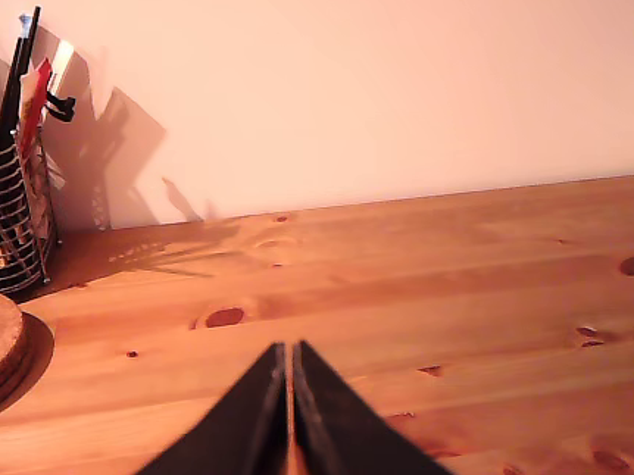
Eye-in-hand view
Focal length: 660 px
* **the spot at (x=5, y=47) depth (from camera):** 21.6 inches.
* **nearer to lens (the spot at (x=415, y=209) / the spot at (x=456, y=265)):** The spot at (x=456, y=265).
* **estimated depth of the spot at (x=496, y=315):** 20.4 inches.
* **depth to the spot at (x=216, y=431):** 3.6 inches.
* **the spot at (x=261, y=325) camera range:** 19.9 inches.
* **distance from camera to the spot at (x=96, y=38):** 22.2 inches.
